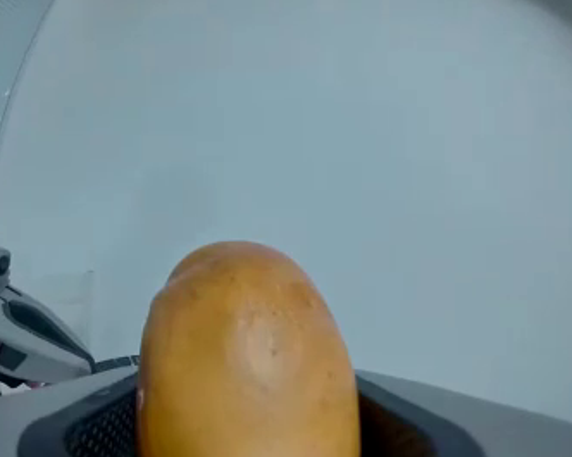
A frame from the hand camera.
> Let me check the distance from the food at x=248, y=399 to pixel x=405, y=323. In cm, please. Tell me briefly.
Estimated: 96.4 centimetres.
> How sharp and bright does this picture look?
Somewhat soft and blurry, with dim, cool lighting
> How much distance separates the camera from pixel x=412, y=271, in cm? Tell me briefly.
About 87.1 centimetres.
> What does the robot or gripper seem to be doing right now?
It seems to be holding or closing in on a rounded, orange-brown object.
> Along the viewing direction, how far away is pixel x=405, y=323, in cm? Tell me briefly.
86.3 centimetres from the camera.
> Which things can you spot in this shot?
A rounded orange-brown object, dark gripper parts, a pale surface, and a grey-and-black device at the left
> I'd like the distance from the camera to the food at x=248, y=399. In cm, please. Tell me briefly.
About 5.4 centimetres from the camera.
